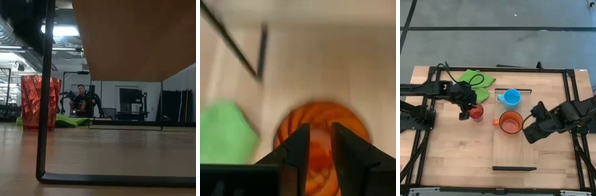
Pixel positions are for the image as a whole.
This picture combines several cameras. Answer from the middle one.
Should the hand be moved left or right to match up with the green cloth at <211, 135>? left
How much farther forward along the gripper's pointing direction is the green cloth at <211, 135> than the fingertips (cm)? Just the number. 13.6
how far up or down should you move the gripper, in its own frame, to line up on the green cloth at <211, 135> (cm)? down: 8.8
